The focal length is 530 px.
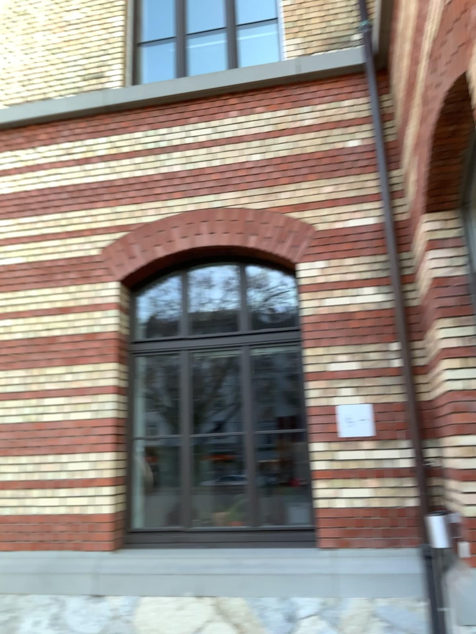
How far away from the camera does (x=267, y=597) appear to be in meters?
3.95

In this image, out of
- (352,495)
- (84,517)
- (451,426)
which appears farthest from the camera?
(84,517)

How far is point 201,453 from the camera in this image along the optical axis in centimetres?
469

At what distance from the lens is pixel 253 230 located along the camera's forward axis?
190 inches

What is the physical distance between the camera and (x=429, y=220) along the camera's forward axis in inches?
147

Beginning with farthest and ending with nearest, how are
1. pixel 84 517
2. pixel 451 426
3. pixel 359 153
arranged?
pixel 359 153
pixel 84 517
pixel 451 426

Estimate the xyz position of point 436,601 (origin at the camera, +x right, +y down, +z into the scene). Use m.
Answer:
(1.33, 1.95, 3.54)

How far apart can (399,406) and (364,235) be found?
4.87 ft

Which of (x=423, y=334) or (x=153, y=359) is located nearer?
(x=423, y=334)

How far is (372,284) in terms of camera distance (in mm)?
4492

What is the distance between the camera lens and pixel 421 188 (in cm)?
355

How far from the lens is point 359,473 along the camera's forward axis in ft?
13.5

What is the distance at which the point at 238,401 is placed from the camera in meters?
4.76

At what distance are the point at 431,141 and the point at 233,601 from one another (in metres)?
3.55

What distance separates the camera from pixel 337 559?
3.94 m

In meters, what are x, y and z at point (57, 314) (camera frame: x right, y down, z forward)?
(-1.67, 0.04, 4.91)

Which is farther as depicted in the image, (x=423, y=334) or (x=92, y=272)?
(x=92, y=272)

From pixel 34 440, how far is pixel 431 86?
408 centimetres

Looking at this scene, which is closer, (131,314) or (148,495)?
(148,495)

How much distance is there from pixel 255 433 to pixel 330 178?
2.39 meters

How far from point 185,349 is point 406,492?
2226mm

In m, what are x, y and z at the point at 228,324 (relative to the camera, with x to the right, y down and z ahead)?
(-0.08, 0.13, 4.99)

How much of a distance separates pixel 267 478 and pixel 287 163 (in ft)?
9.38
